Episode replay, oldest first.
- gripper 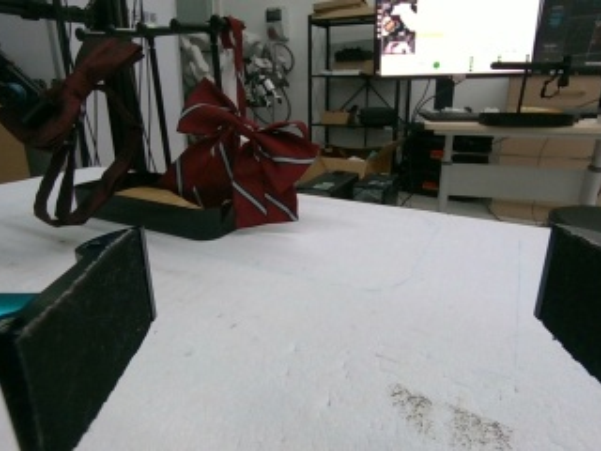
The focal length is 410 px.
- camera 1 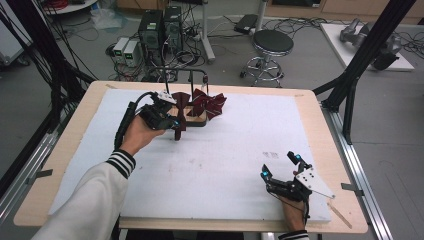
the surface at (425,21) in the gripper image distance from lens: 1.58 m
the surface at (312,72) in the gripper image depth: 3.36 m
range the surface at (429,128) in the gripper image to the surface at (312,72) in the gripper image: 2.20 m
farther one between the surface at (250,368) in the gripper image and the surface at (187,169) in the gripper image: the surface at (187,169) in the gripper image
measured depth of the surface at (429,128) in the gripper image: 1.40 m
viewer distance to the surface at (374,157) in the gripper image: 2.59 m
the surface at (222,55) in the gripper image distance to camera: 0.38 m
